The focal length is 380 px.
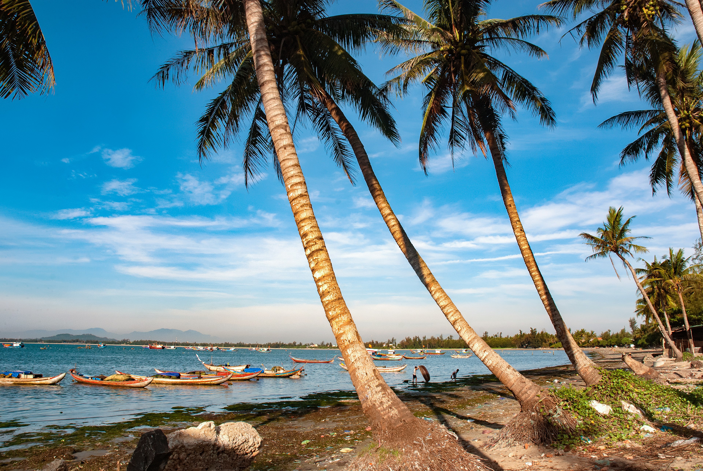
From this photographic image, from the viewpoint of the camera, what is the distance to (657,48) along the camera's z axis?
11258 millimetres

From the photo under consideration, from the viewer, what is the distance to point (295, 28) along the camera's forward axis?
393 inches

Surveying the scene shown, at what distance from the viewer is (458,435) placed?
9.66m

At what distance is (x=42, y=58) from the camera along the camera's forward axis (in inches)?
290

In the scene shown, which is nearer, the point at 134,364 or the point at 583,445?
the point at 583,445

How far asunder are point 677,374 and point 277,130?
65.8 ft

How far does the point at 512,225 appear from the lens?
11094 millimetres

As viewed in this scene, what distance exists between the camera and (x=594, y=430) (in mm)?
6680

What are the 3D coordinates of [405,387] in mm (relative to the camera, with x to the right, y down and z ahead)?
(3800, 10600, 26344)

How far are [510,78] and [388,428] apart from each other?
11059 mm

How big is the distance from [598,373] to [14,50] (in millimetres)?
14540

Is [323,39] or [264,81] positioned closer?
[264,81]

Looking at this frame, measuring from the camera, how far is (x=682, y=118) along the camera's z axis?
1527 centimetres

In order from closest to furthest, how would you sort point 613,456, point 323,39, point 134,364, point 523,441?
point 613,456, point 523,441, point 323,39, point 134,364

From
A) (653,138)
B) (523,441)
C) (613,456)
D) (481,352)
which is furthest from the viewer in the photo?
(653,138)

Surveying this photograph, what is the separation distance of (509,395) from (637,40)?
612 inches

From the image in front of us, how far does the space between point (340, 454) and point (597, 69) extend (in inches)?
589

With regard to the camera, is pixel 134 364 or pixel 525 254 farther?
pixel 134 364

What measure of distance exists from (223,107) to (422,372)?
50.7ft

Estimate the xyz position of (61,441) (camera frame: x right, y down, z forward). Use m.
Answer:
(-9.03, 6.40, 11.73)

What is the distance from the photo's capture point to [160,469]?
666 centimetres

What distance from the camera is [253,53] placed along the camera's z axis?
6387 millimetres

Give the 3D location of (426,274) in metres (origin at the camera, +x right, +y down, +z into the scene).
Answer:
(1.83, 0.95, 9.13)
